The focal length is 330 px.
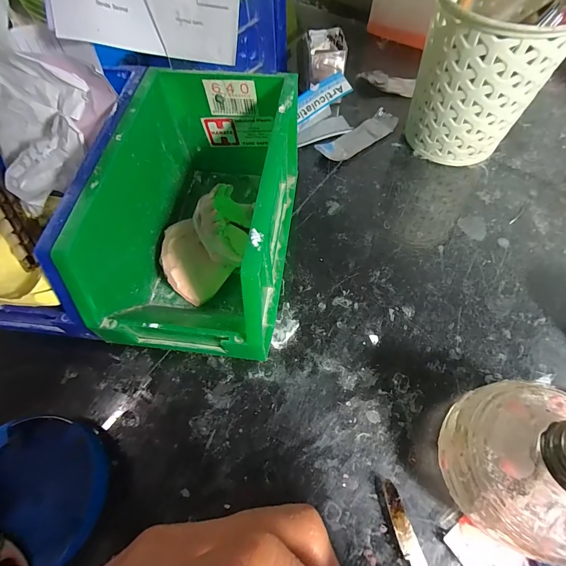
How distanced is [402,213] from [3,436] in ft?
1.006

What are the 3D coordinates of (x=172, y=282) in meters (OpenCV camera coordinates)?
(-0.073, 0.000, 0.219)

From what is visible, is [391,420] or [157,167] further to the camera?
[157,167]

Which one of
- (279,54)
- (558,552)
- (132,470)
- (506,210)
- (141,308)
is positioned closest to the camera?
(558,552)

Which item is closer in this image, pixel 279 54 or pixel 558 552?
pixel 558 552

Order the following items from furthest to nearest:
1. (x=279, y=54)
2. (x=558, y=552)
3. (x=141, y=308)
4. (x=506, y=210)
(x=279, y=54) > (x=506, y=210) > (x=141, y=308) > (x=558, y=552)

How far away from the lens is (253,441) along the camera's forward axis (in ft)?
0.640

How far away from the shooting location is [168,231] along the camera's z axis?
0.230 metres

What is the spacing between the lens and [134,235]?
0.209m

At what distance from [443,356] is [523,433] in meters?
0.071

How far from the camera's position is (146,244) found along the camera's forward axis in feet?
0.732

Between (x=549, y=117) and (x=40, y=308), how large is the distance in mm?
444

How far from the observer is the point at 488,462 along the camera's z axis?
0.147 metres

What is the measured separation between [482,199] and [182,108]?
0.247 m

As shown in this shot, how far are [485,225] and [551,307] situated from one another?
0.075 m

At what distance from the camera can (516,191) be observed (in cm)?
27.5

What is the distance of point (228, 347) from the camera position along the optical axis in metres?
0.180

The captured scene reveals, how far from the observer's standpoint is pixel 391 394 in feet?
0.666

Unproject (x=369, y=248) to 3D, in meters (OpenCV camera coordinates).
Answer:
(0.067, -0.027, 0.256)

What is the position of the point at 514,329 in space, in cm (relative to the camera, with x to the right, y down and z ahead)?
(15.6, 3.2, 22.1)

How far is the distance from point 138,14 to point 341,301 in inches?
8.67

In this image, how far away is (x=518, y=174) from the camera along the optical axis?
28.3 centimetres

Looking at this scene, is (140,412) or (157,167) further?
(157,167)
